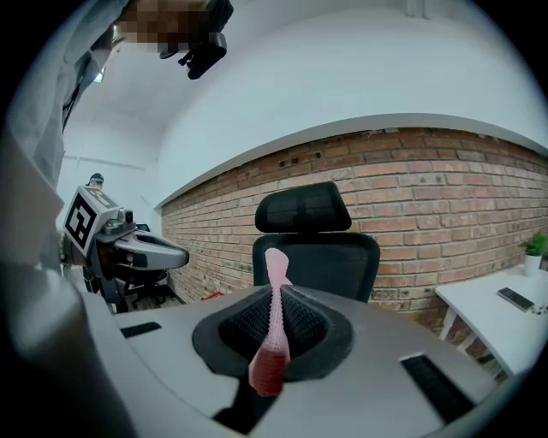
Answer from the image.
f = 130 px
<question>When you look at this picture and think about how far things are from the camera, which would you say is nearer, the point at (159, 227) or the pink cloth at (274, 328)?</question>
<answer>pink cloth at (274, 328)</answer>
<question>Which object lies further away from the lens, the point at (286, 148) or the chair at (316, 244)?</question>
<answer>point at (286, 148)</answer>
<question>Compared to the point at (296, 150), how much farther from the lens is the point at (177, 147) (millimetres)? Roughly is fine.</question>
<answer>541</answer>
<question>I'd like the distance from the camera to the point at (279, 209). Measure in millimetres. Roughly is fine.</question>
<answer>515</answer>
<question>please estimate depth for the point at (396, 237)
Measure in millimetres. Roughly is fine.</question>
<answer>424</answer>
